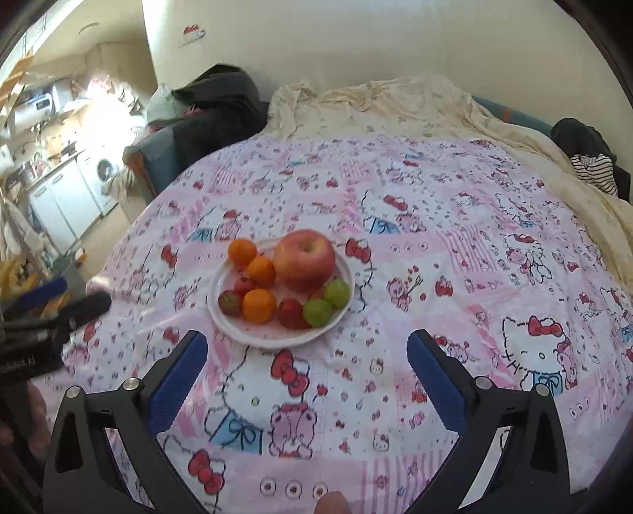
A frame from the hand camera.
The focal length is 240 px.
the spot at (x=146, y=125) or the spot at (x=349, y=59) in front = The spot at (x=146, y=125)
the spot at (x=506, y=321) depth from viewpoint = 224 mm
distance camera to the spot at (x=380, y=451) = 158 mm
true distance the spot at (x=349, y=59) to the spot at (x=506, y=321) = 1615 mm
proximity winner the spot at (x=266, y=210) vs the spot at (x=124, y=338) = The spot at (x=124, y=338)
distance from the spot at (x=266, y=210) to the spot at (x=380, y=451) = 439 mm
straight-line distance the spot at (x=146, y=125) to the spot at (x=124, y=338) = 911 mm
